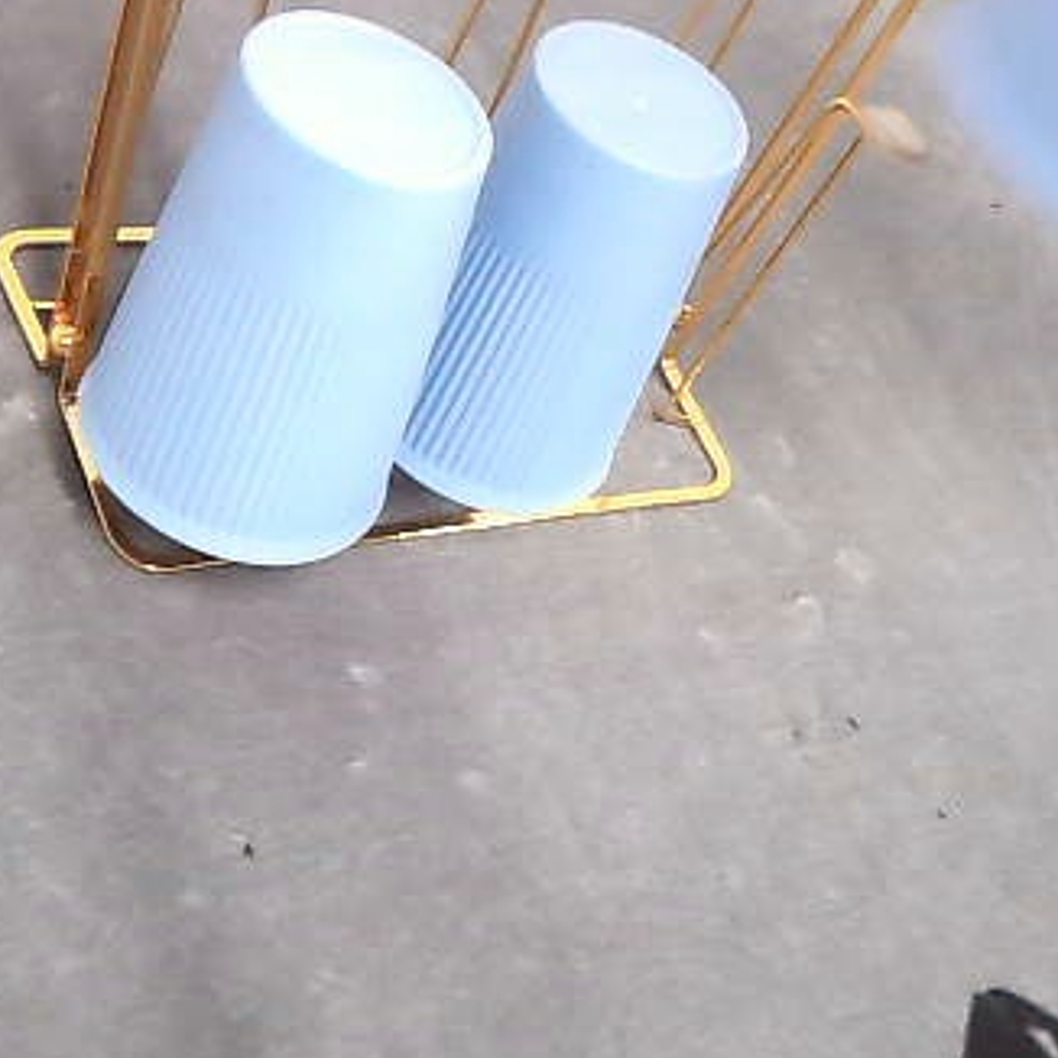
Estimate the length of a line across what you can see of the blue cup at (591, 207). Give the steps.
Actual span: about 12.4 cm
Edges: (464, 500), (664, 42)
Span in pixels = sqrt((664 - 464)^2 + (500 - 42)^2) = 500 px
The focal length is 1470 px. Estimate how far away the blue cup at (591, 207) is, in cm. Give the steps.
Depth = focal length * actual span / span in pixels = 1470 * 12.4 / 500 = 36.5 cm
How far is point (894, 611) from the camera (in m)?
0.518
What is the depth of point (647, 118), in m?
0.346
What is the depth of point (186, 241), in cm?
32.5
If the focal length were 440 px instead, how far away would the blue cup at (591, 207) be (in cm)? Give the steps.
Depth = focal length * actual span / span in pixels = 440 * 12.4 / 500 = 10.9 cm
